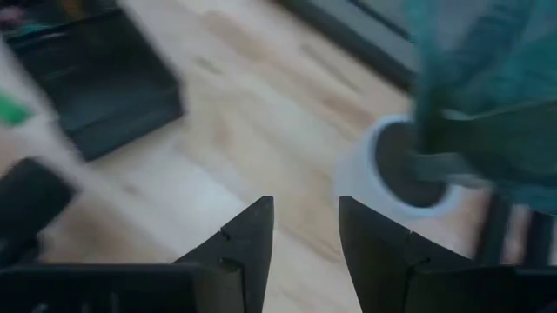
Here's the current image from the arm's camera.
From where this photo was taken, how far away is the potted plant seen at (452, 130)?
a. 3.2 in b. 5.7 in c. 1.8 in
b
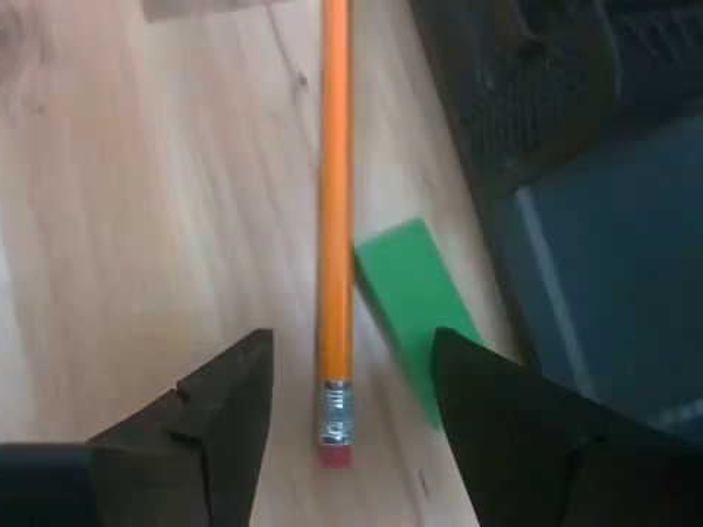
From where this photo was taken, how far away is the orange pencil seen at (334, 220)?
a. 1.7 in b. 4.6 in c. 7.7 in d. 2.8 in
b
